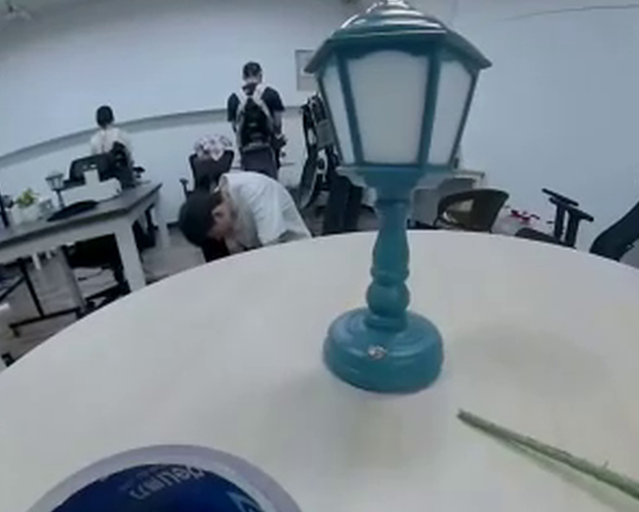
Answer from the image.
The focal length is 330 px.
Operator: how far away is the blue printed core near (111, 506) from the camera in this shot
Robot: Maybe 76mm.
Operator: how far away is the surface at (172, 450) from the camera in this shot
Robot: Maybe 86mm.
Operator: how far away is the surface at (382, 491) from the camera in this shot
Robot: Maybe 109mm.
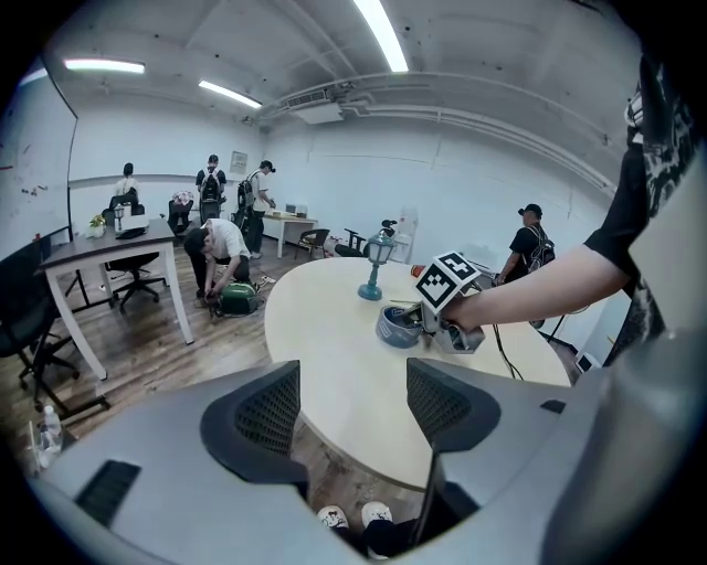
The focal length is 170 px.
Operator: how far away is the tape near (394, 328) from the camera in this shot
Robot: Maybe 302mm.
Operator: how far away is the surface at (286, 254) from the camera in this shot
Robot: Maybe 3390mm.
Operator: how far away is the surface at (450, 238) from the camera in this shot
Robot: Maybe 2524mm.
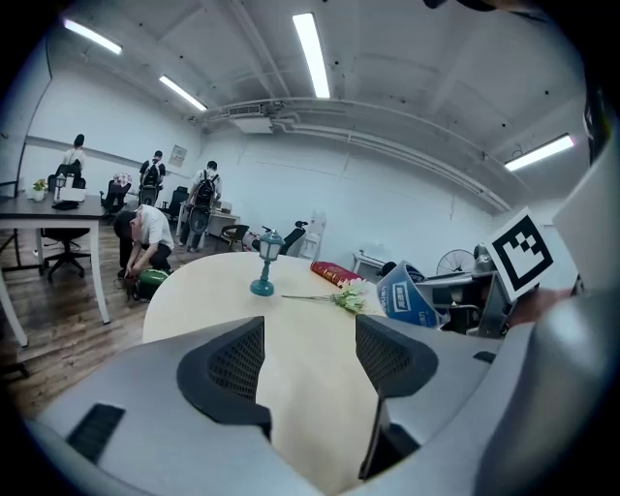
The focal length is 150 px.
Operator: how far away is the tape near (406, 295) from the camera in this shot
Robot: Maybe 135mm.
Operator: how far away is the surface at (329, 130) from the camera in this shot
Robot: Maybe 2370mm.
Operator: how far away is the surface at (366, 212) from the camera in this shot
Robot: Maybe 2814mm.
